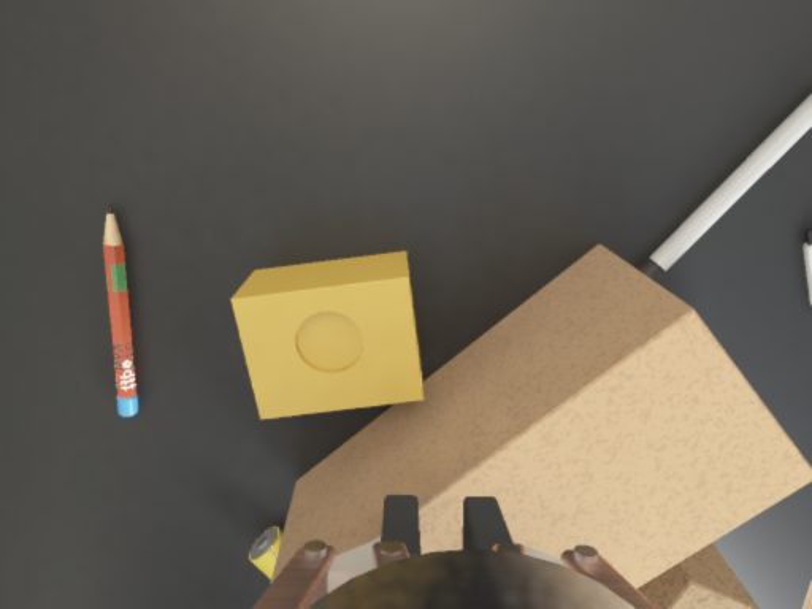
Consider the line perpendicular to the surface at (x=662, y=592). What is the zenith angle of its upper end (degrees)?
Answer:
90
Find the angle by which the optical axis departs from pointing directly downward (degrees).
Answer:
20
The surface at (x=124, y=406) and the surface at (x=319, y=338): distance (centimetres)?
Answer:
11.5
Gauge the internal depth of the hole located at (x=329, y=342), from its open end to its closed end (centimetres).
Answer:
0.4
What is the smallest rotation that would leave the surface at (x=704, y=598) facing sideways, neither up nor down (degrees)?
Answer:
88
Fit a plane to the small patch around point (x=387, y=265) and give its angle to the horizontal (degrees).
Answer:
90
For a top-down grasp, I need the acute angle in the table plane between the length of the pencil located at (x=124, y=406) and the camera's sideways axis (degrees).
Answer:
85
